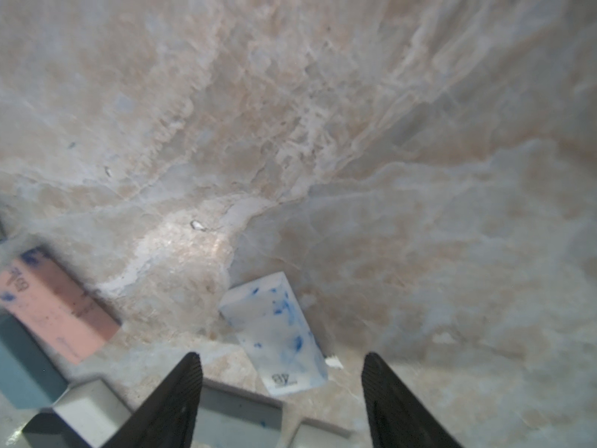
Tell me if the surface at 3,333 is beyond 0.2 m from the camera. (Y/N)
N.
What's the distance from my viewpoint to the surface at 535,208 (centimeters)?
8.4 cm.
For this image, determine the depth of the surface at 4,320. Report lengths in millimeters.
102 mm.
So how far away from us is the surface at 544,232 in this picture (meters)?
0.086 m.
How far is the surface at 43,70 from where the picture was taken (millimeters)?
73 mm.
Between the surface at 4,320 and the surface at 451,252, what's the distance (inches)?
7.2 in.
